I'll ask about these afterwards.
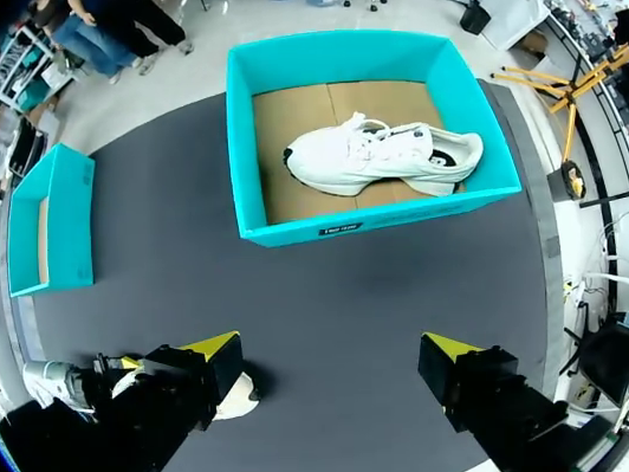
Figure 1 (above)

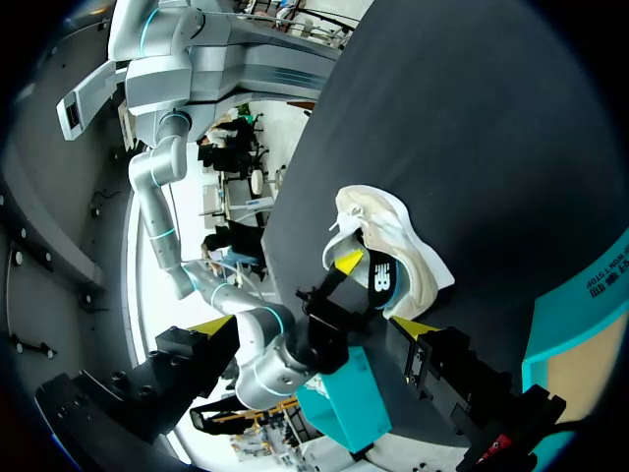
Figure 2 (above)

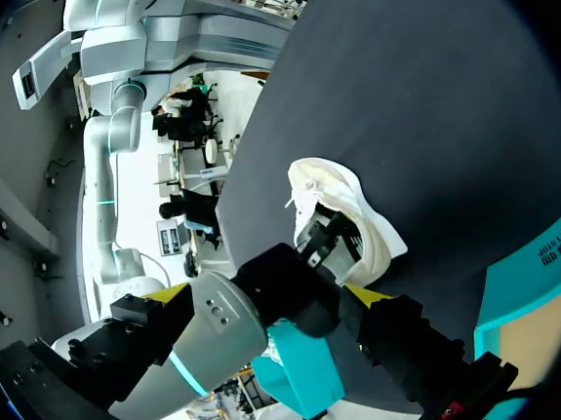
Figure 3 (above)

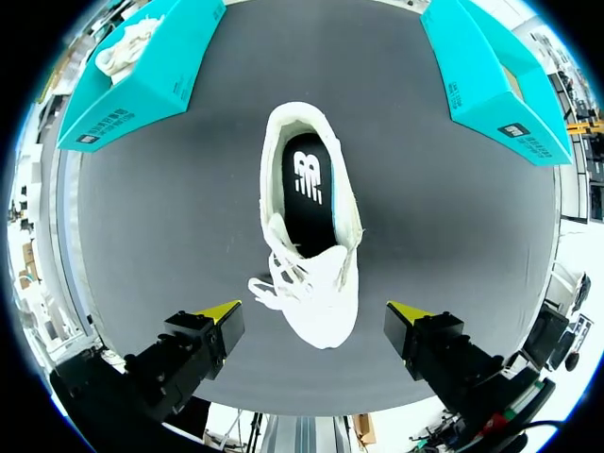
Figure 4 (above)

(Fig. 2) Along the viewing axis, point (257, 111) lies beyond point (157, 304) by 117.3 cm.
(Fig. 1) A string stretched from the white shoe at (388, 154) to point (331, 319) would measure 25.8 cm.
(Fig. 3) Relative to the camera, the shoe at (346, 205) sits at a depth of 30.1 cm.
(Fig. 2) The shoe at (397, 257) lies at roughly 27.1 cm from the camera.
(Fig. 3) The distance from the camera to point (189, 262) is 275.4 cm.
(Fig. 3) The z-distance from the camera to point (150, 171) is 332.5 cm.
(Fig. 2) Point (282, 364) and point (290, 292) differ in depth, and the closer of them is point (282, 364).
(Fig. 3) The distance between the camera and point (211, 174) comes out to 308.3 cm.
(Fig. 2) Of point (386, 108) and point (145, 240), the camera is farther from point (145, 240).
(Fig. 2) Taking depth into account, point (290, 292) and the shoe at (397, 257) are 69.9 cm apart.
